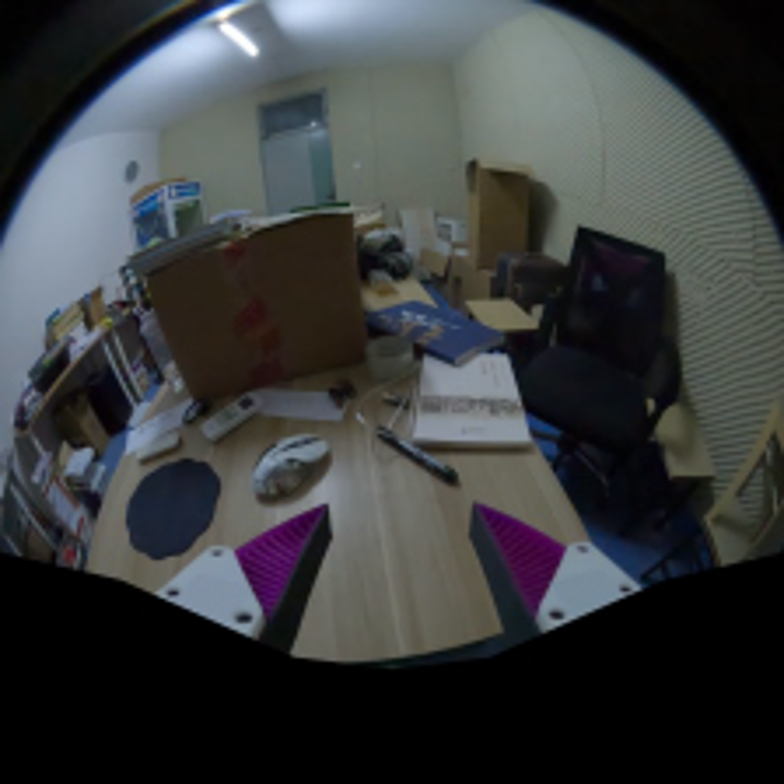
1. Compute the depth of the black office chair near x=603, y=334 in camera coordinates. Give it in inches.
Approximately 41.3in.
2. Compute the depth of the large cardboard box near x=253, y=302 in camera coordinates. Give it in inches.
Approximately 19.8in.
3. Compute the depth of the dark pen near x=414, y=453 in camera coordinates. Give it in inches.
Approximately 16.5in.
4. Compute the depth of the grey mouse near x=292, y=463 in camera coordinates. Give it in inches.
Approximately 15.5in.
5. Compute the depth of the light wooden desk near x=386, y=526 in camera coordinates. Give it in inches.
Approximately 13.5in.
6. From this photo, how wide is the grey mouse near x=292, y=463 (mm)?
Somewhere near 64mm.
